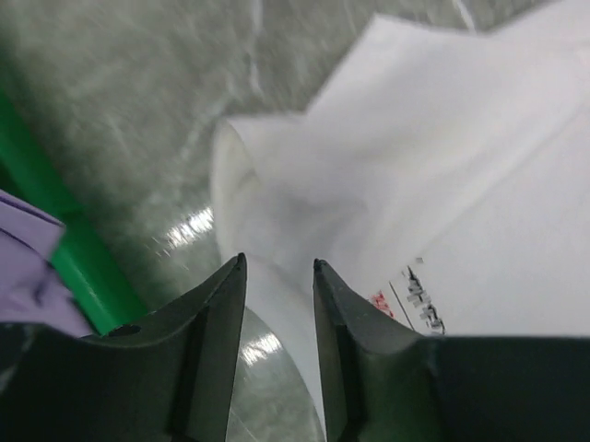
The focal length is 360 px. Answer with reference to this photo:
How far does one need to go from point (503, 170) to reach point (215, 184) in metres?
0.197

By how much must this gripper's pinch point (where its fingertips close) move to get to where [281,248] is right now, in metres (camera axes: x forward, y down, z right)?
(0.096, -0.001, -0.002)

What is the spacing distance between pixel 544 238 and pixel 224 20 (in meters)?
0.264

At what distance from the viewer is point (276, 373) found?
0.838ft

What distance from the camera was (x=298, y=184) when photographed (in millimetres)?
241

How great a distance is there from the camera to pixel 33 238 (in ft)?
0.558

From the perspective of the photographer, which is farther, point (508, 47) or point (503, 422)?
point (508, 47)

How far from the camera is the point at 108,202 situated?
237 millimetres

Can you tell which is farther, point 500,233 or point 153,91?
point 500,233

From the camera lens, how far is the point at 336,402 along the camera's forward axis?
7.5cm

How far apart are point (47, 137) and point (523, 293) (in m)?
0.342

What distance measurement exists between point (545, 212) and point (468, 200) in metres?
0.057

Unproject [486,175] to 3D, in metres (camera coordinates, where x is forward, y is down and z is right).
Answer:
(0.246, -0.033, 0.132)

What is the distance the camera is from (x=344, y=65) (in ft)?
0.767

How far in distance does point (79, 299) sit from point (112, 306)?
1.6 cm

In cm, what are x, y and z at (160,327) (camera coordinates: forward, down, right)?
(7.7, 2.2, -2.8)

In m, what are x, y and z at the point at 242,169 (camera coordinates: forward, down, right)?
(0.238, -0.035, -0.033)

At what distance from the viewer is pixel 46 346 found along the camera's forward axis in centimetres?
3.7

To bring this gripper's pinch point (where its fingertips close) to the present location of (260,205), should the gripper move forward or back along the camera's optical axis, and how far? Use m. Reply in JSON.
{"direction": "forward", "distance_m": 0.092}

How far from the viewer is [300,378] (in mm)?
257

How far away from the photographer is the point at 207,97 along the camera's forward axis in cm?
23.2

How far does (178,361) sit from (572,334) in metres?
0.306

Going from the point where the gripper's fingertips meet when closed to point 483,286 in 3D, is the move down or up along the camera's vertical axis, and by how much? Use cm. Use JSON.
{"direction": "down", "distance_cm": 2.8}

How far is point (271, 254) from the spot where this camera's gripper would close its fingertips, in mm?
97
